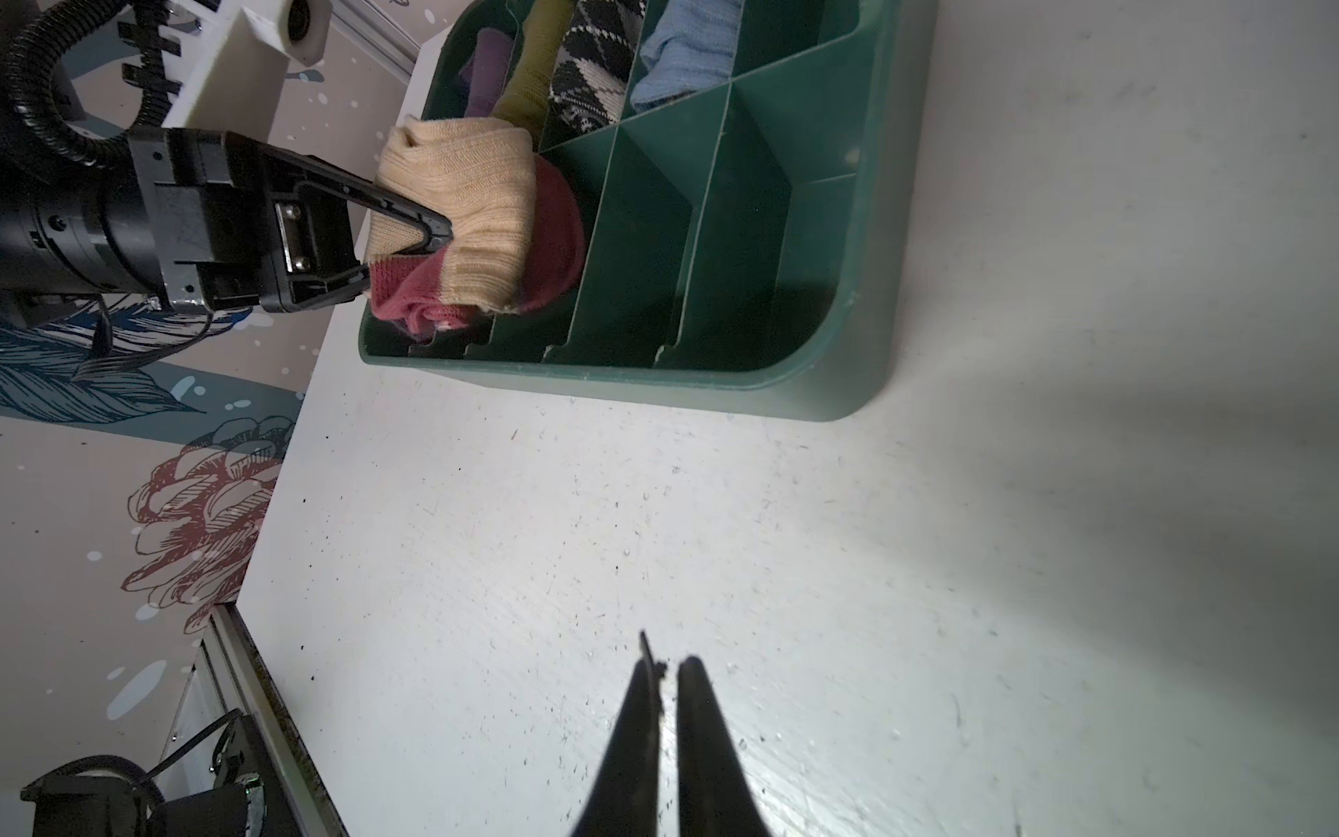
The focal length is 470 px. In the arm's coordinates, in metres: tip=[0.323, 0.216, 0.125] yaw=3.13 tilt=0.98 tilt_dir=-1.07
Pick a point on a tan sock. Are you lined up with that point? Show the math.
Tan sock: pixel (457, 164)
Spot straight below the gripper: (833, 637)
Gap right in the picture: about -0.114 m
Gap up in the picture: about 0.193 m
Picture right, in the arm's axes = (cos(yaw), sin(yaw)) = (cos(3.13), sin(3.13)) = (-1.000, 0.012)
Picture up, in the arm's axes = (-sin(yaw), cos(yaw)) = (-0.012, -1.000)
Move = gap right * picture right + gap up * picture up = -0.114 * (-1.000, 0.012) + 0.193 * (-0.012, -1.000) = (0.112, -0.194) m
New position = tip + move = (0.323, 0.216) + (0.112, -0.194) = (0.435, 0.022) m
Distance to move = sqrt(0.112^2 + (-0.194)^2) = 0.224 m
Lined up (within 0.02 m)? 0.224 >= 0.02, so no
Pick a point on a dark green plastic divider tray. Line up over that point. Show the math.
Dark green plastic divider tray: pixel (746, 190)
Spot straight below the gripper: (833, 637)
Gap right in the picture: about 0.001 m
Gap up in the picture: about 0.161 m
Picture right, in the arm's axes = (cos(yaw), sin(yaw)) = (cos(3.13), sin(3.13)) = (-1.000, 0.012)
Picture up, in the arm's axes = (-sin(yaw), cos(yaw)) = (-0.012, -1.000)
Move = gap right * picture right + gap up * picture up = 0.001 * (-1.000, 0.012) + 0.161 * (-0.012, -1.000) = (-0.003, -0.161) m
New position = tip + move = (0.323, 0.216) + (-0.003, -0.161) = (0.320, 0.055) m
Distance to move = sqrt((-0.003)^2 + (-0.161)^2) = 0.161 m
Lined up to begin with (within 0.02 m)? 0.161 >= 0.02, so no
